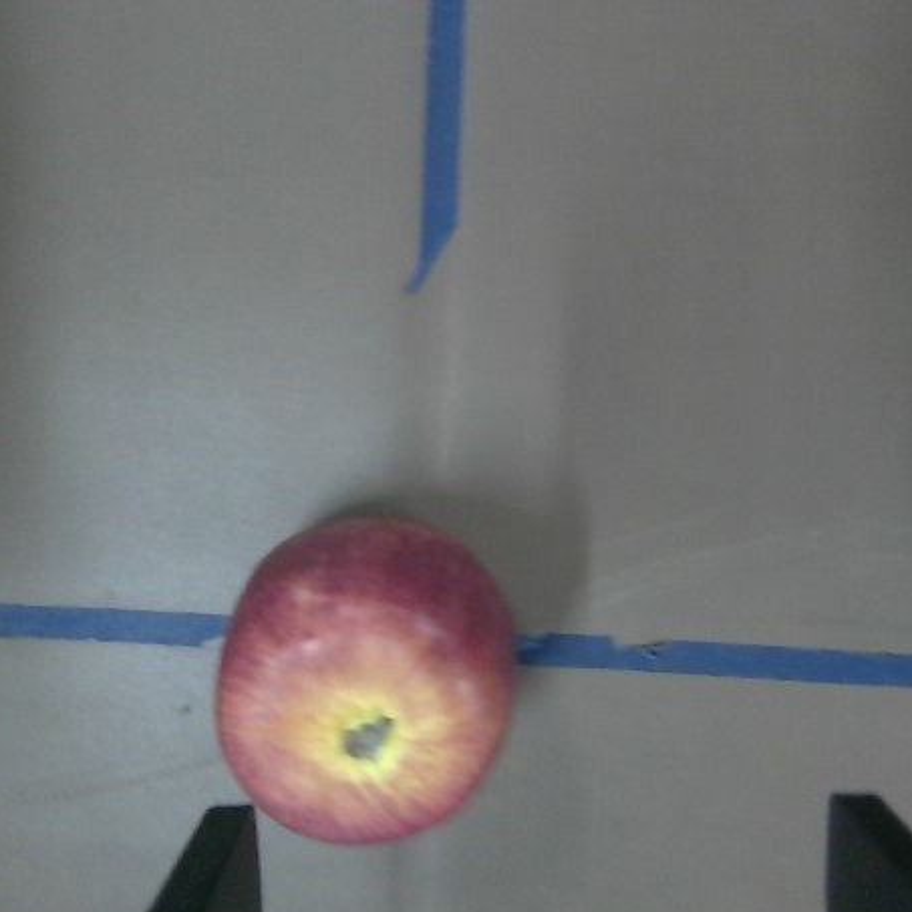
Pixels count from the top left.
Prompt: width of the red apple seen at <367, 675> in cm?
Response: 7.1 cm

